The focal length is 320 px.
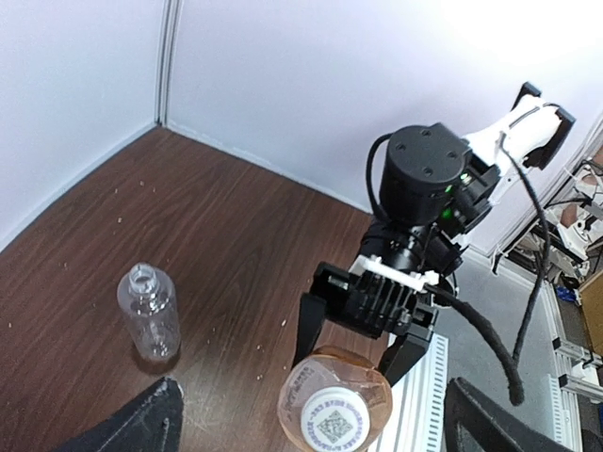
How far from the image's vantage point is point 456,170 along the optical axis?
0.201 meters

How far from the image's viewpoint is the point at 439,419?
1.446 feet

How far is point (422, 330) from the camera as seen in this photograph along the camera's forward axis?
21.2 cm

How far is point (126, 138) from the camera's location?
68.6cm

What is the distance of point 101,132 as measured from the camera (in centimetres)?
59.6

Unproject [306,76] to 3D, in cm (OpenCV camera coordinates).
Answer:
(-0.7, -35.4, 64.6)

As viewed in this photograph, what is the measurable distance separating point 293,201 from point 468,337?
0.482 metres

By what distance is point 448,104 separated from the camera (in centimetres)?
59.1

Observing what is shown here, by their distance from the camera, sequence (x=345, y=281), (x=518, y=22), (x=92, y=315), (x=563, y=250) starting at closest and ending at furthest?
(x=345, y=281) → (x=92, y=315) → (x=518, y=22) → (x=563, y=250)

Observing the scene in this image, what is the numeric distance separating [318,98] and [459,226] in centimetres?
51.2

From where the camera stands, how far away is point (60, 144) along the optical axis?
1.598ft

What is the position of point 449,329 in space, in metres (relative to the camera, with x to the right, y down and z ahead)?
(0.284, 0.190, 0.583)

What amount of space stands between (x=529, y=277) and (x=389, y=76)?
27.62 inches

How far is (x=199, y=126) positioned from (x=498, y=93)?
751mm

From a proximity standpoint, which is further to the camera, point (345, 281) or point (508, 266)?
point (508, 266)

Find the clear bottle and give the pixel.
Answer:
(149, 311)

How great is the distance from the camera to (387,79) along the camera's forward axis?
0.600 m

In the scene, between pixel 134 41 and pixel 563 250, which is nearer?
pixel 134 41
